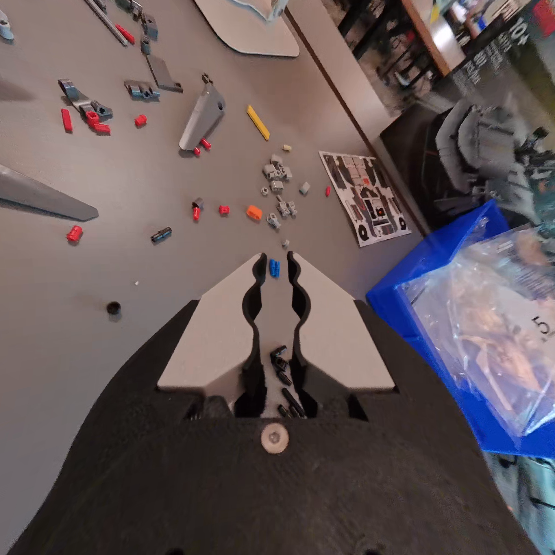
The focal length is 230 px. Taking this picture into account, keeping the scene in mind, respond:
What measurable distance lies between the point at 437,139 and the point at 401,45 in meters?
4.551

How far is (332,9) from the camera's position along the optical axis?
104.02 inches

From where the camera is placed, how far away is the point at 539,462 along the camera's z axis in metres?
2.079

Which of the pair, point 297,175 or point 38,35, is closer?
point 38,35

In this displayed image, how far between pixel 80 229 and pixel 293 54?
410 millimetres

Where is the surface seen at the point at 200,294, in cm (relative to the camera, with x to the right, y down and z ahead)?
(-6.2, 1.4, 18.8)

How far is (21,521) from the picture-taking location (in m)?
0.112

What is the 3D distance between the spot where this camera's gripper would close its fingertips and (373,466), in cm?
12.0

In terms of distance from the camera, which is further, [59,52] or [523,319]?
[523,319]

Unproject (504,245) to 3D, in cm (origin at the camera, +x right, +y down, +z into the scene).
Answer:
(32.0, -4.5, 32.7)

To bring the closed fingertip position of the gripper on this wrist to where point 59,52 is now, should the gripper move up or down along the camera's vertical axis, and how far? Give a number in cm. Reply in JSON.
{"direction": "up", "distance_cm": 16.0}

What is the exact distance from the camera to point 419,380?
65 millimetres

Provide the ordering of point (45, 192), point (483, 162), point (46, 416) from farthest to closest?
1. point (483, 162)
2. point (45, 192)
3. point (46, 416)

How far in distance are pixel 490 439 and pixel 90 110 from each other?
18.75 inches

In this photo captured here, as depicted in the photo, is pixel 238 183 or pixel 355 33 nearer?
pixel 238 183

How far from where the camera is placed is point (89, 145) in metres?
0.174

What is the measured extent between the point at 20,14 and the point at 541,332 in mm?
571

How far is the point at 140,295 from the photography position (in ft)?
0.544

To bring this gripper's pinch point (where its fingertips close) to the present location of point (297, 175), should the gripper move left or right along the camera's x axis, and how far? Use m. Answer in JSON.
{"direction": "right", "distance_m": 0.025}

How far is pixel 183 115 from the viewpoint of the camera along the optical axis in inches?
8.95

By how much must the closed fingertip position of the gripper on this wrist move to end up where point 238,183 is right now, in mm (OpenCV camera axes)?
(-40, -83, 89)

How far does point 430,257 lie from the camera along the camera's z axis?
264mm

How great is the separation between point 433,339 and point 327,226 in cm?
17.8

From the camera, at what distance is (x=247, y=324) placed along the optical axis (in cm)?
8.2

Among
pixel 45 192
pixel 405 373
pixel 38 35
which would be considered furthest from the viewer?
pixel 38 35

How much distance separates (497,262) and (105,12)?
0.514 meters

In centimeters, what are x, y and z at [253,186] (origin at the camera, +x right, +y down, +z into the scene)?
(-2.6, -9.7, 25.0)
